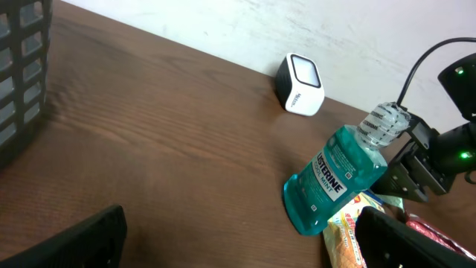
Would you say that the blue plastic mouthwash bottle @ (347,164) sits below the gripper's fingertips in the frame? No.
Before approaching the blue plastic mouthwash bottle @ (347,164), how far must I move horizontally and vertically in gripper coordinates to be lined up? Go 4.3 inches right and 2.4 inches down.
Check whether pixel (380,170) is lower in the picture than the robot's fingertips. No.
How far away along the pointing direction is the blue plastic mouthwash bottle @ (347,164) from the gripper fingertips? Still 5.3 inches.
